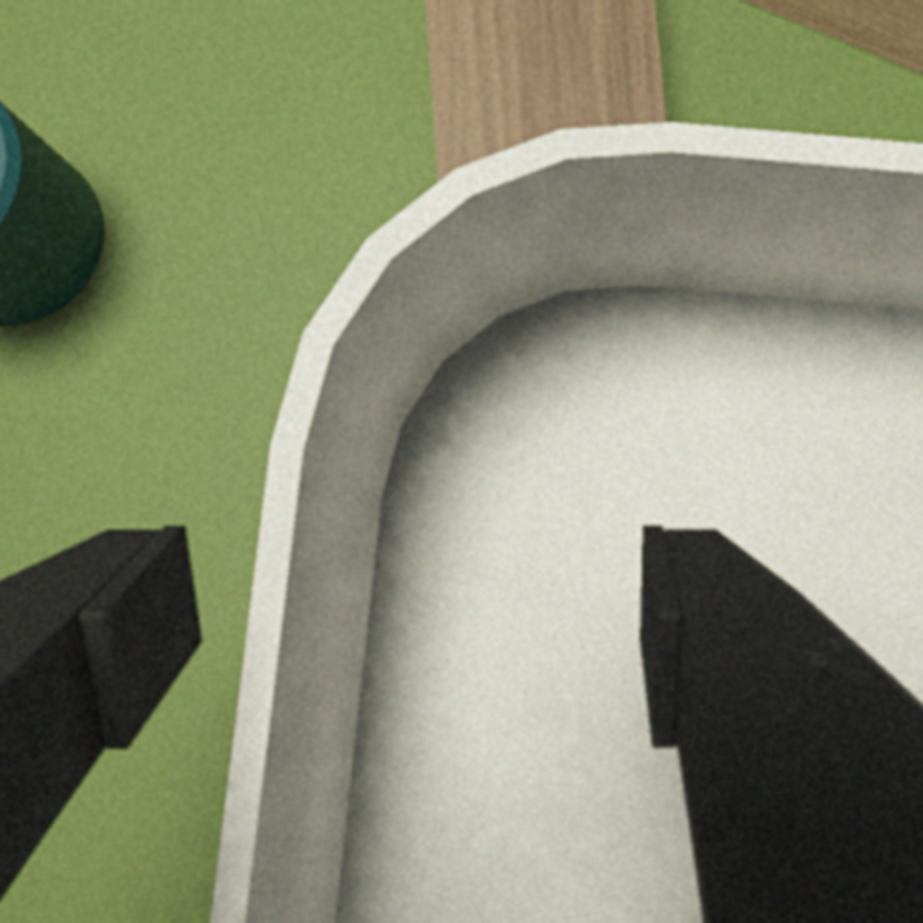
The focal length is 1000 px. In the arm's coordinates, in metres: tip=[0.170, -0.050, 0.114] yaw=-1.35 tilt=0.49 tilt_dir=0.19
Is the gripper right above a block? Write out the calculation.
Block: pixel (537, 72)
Where the gripper would land: (465, 590)
Offset right in the image ≈ 0.012 m
Offset up in the image ≈ 0.081 m
Image right, in the arm's axes = (cos(yaw), sin(yaw)) = (cos(-1.35), sin(-1.35)) = (0.219, -0.976)
Image up, in the arm's axes = (-sin(yaw), cos(yaw)) = (0.976, 0.219)
Move = offset right * image right + offset up * image up = 0.012 * (0.219, -0.976) + 0.081 * (0.976, 0.219) = (0.082, 0.006) m
Goal = tip + move = (0.170, -0.050) + (0.082, 0.006) = (0.252, -0.044) m
Length of the move = sqrt(0.082^2 + 0.006^2) = 0.082 m
Lined up (within 0.02 m)? 0.082 >= 0.02, so no
